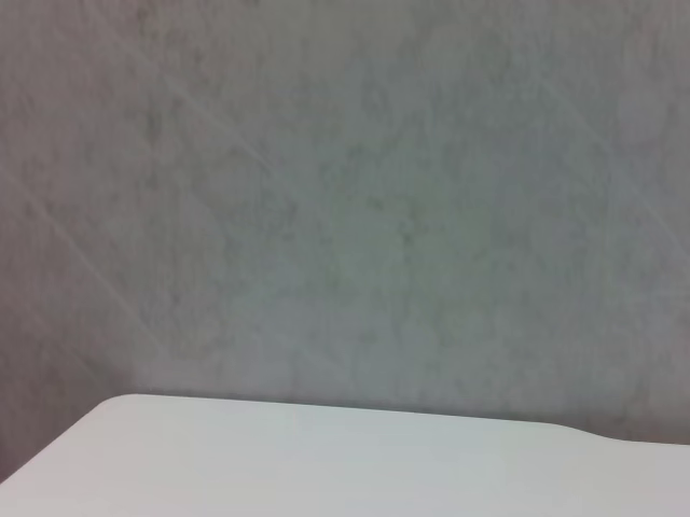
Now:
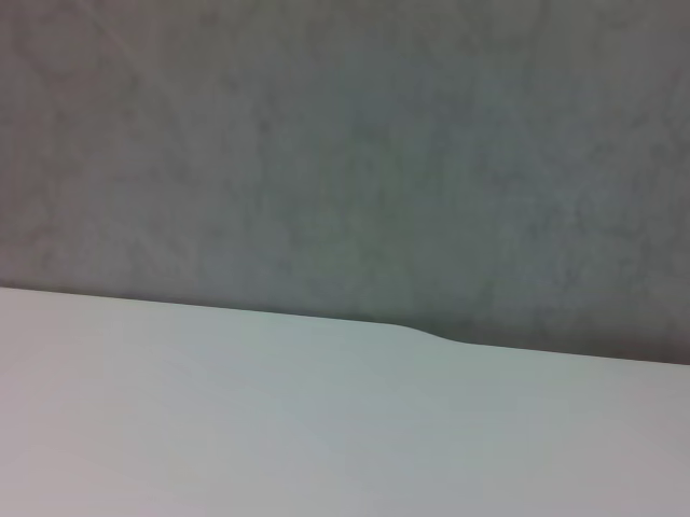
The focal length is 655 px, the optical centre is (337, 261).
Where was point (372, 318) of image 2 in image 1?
[523, 414]
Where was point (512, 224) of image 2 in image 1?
[661, 314]
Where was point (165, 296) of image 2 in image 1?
[322, 399]
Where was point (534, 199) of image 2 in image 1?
[681, 289]
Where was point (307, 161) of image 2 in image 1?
[449, 266]
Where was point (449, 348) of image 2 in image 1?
[608, 443]
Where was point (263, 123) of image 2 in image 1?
[407, 235]
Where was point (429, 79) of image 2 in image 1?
[562, 182]
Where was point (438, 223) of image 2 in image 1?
[583, 317]
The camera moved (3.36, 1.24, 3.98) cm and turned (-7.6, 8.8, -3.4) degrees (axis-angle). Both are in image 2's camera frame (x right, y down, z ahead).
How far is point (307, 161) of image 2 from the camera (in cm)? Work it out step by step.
Same point in image 1: (449, 266)
Lens distortion: small
With the camera's turn undone = (449, 266) rotated by (7.6, -8.8, 3.4) degrees = (350, 183)
Shift in x = 350 - 307 = 43 px
Pixels from centre = 350 - 337 = 13 px
Depth = (focal length * move right - pixels from centre * move ahead) / shift = (655 * 3.36 - 13 * 3.98) / 43 = (2200.8 - 51.74) / 43 = 2149.06 / 43 = 50.0 cm
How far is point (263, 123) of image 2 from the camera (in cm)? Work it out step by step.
Same point in image 1: (407, 235)
Lens distortion: small
With the camera's turn undone = (407, 235) rotated by (7.6, -8.8, 3.4) degrees = (310, 148)
Shift in x = 310 - 263 = 47 px
Pixels from centre = 310 - 337 = -27 px
Depth = (focal length * move right - pixels from centre * move ahead) / shift = (655 * 3.36 - (-27) * 3.98) / 47 = (2200.8 - (-107.46)) / 47 = 2308.26 / 47 = 49.1 cm
